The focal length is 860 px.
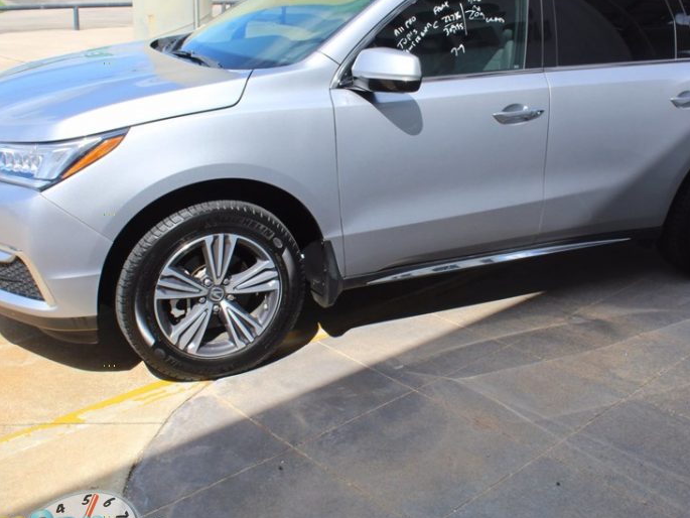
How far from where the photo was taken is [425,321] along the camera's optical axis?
15.1 ft

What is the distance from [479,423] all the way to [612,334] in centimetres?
123

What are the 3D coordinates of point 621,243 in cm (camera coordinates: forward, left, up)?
(483, -156, 9)

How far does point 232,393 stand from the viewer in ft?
12.7

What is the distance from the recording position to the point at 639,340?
441cm

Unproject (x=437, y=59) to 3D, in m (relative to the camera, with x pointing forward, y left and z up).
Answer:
(4.10, -0.44, 0.96)

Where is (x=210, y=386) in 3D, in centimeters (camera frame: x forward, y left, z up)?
(395, 61, -57)

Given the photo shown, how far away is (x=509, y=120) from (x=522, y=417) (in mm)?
1451

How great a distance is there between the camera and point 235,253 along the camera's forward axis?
3.87 meters

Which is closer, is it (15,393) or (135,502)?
(135,502)

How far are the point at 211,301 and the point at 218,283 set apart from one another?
0.09 meters

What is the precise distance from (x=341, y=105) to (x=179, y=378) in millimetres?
1427

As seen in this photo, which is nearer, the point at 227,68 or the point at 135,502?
the point at 135,502

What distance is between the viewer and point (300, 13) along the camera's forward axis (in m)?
4.34

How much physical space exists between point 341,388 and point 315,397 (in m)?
0.14

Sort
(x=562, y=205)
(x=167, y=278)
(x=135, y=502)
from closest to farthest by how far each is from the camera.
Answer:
(x=135, y=502) → (x=167, y=278) → (x=562, y=205)

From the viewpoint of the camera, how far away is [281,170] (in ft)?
12.3

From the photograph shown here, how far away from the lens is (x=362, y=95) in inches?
153

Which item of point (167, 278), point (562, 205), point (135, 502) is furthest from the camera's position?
point (562, 205)

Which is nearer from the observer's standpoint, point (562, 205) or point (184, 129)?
point (184, 129)

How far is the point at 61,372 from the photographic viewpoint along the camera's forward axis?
4.06 meters

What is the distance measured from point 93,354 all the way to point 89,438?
0.78m

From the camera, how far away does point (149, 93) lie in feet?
11.9
